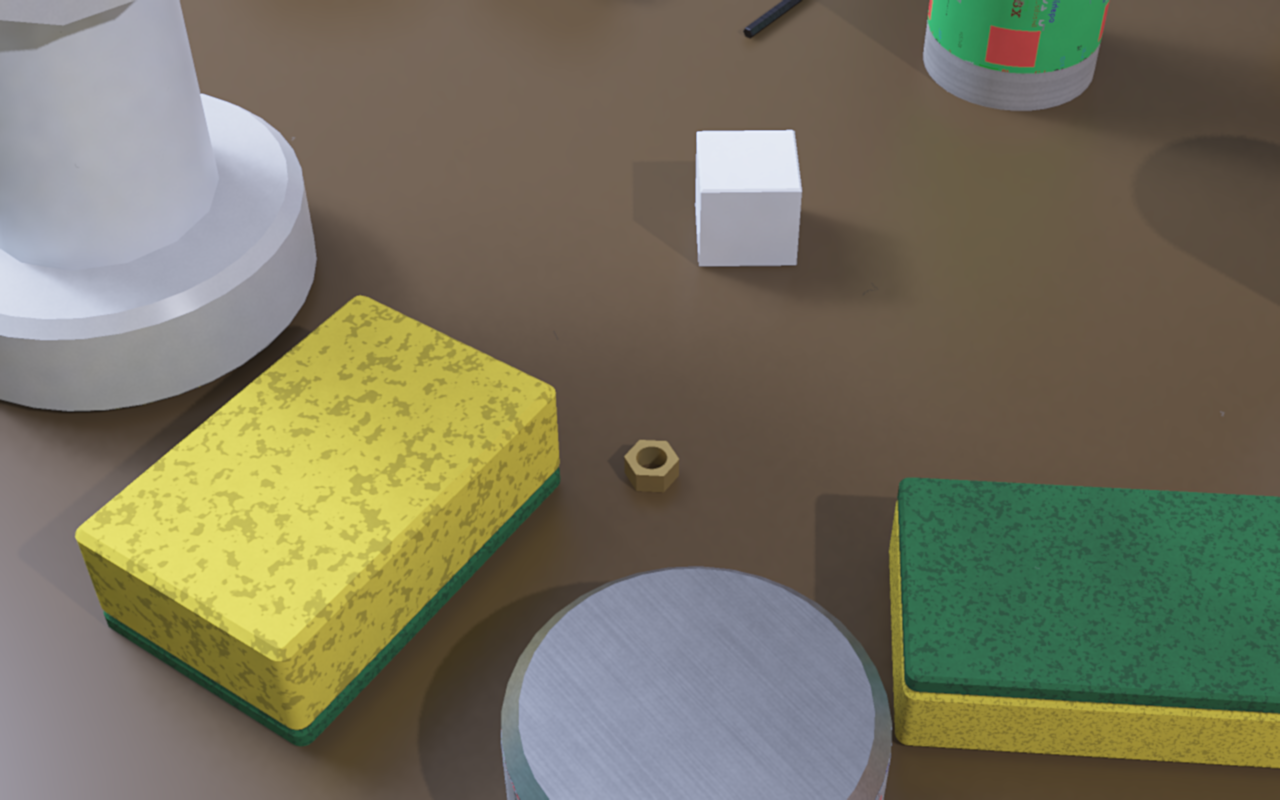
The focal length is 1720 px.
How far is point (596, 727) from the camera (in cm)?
36.8
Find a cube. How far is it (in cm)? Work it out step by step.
Pixel: (747, 198)
Opposite edges: (749, 131), (749, 265)
Size in pixels = 265 − 131 = 134 px
Real size ≈ 4.1 cm
Depth = focal length × real size / size in pixels = 1720 × 4.1 / 134 = 52.6 cm
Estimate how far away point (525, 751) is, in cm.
36.4
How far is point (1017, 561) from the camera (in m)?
0.41
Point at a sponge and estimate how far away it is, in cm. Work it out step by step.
Pixel: (324, 515)
Opposite edges: (167, 664), (471, 347)
Size in pixels = √((471 − 167)² + (664 − 347)²) = 439 px
Real size ≈ 11.0 cm
Depth = focal length × real size / size in pixels = 1720 × 11.0 / 439 = 43.1 cm
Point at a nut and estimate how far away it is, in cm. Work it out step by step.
Pixel: (651, 456)
Opposite edges: (625, 466), (678, 466)
Size in pixels = 678 − 625 = 53 px
Real size ≈ 1.4 cm
Depth = focal length × real size / size in pixels = 1720 × 1.4 / 53 = 45.4 cm
